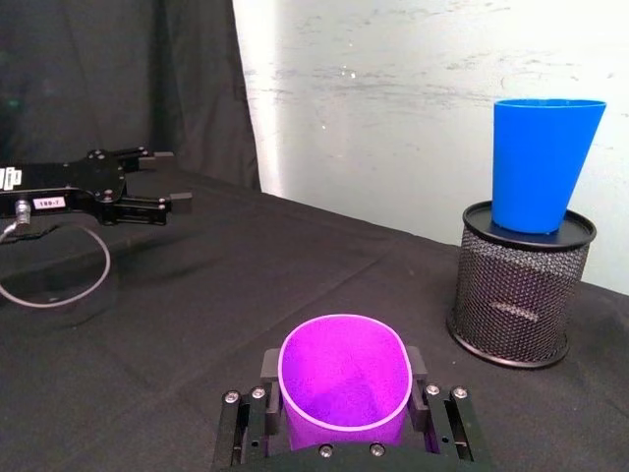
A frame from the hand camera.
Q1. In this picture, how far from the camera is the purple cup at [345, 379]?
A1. Roughly 6.7 inches.

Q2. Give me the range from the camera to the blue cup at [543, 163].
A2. The blue cup at [543, 163] sits about 9.2 inches away.

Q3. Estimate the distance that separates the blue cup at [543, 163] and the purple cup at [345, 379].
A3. 7.0 inches or so.

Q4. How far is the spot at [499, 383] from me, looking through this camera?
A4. Somewhere near 10.3 inches.

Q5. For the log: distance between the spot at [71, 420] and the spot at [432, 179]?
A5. It comes to 27.8 inches.

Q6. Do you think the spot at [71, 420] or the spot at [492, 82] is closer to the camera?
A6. The spot at [71, 420] is closer.

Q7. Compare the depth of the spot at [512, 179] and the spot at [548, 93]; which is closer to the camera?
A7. The spot at [512, 179] is nearer.

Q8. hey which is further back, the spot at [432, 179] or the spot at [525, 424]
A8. The spot at [432, 179].

